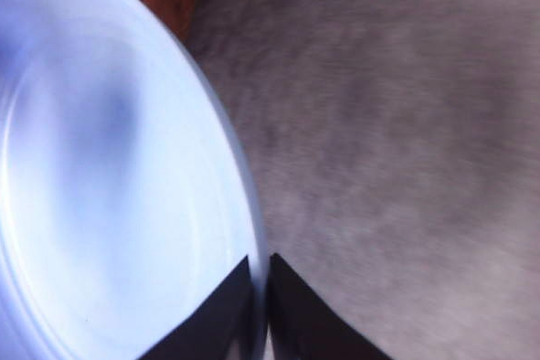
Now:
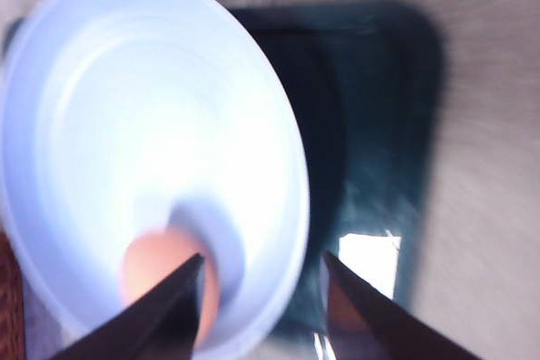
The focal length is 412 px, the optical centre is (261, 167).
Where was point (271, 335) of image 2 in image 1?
out of view
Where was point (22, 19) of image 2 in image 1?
out of view
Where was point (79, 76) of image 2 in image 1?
out of view
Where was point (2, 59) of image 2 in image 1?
out of view
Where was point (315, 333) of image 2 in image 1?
out of view
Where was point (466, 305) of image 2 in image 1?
out of view
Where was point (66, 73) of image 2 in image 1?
out of view
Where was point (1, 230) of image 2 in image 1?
out of view
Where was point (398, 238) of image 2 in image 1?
out of view
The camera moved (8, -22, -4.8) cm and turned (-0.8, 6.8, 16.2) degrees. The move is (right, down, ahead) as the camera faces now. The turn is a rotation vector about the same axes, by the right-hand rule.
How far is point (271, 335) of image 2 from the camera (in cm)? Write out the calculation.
Same point in image 1: out of view, so can't triangulate
Depth: about 20.9 cm
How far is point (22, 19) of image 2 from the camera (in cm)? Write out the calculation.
Same point in image 1: out of view, so can't triangulate
Depth: about 26.0 cm
